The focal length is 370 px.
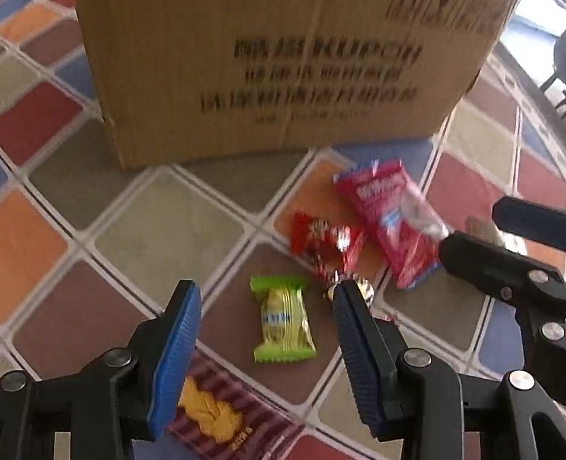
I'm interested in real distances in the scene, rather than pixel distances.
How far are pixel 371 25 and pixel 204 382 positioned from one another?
0.186m

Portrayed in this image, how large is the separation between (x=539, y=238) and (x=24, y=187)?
0.971 ft

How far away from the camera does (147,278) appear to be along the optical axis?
0.605 ft

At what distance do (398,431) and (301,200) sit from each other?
6.62 inches

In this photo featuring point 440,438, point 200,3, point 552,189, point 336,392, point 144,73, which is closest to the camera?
point 440,438

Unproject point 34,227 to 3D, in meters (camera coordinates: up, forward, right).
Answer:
(-0.002, 0.183, -0.149)

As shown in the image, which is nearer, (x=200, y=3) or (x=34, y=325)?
(x=200, y=3)

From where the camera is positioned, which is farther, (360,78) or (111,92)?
(360,78)

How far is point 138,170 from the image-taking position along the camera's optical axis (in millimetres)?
213

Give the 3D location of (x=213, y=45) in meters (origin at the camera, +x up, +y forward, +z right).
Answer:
(0.079, 0.141, -0.030)

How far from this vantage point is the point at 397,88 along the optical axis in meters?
0.197

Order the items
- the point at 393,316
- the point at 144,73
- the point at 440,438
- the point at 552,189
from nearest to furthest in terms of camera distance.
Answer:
the point at 440,438 < the point at 144,73 < the point at 393,316 < the point at 552,189

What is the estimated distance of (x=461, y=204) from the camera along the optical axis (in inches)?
9.56

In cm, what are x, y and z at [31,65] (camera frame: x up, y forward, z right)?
(14.1, 24.2, -22.3)

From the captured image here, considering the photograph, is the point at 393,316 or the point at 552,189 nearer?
the point at 393,316

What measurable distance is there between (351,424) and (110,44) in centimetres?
21.0

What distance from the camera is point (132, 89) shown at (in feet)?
0.495

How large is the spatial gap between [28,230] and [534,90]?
52.1 cm

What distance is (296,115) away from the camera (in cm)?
20.0

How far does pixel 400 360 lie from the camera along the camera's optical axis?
0.077m

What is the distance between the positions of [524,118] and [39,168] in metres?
0.441

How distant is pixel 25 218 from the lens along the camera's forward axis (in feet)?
0.605

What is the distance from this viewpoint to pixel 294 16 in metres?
0.137
